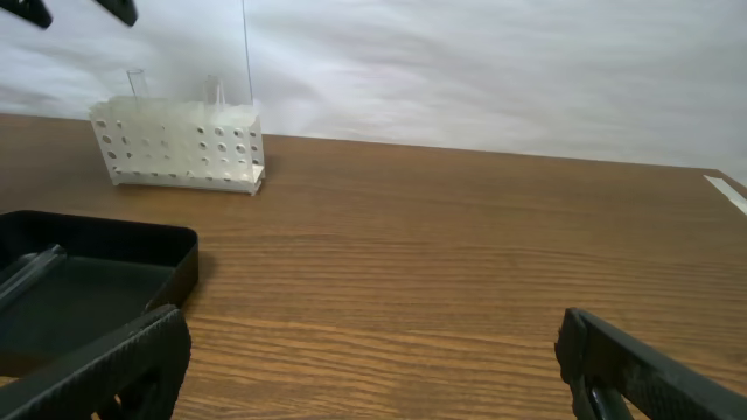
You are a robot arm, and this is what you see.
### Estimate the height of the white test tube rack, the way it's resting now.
9.2 cm

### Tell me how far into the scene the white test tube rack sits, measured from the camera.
43.9 cm

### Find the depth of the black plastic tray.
33.9 cm

